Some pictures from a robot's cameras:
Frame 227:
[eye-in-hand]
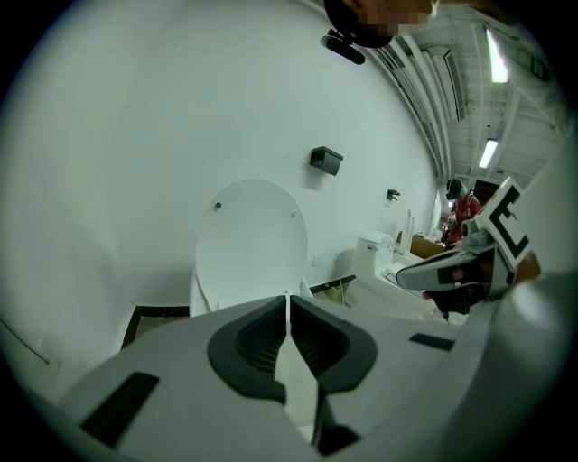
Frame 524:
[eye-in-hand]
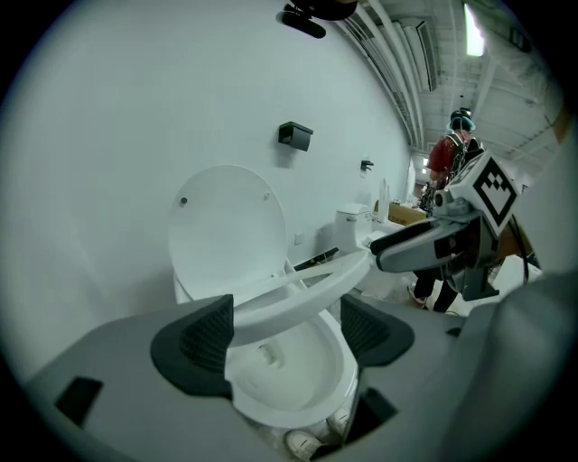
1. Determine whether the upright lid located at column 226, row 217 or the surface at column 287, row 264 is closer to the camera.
upright lid located at column 226, row 217
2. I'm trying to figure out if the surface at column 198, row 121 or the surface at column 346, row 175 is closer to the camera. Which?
surface at column 198, row 121
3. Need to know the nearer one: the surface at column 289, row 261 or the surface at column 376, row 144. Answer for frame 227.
surface at column 289, row 261
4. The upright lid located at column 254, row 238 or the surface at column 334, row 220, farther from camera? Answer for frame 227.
surface at column 334, row 220
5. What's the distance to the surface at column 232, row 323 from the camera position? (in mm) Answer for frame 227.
61
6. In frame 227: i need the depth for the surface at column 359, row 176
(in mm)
1003
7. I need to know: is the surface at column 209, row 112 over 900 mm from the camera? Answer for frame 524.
Nope
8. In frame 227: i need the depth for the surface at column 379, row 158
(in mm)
1074
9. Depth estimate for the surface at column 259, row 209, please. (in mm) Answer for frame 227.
414
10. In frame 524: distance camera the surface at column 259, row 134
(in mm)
614
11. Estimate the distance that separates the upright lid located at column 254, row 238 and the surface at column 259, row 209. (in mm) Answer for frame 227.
92
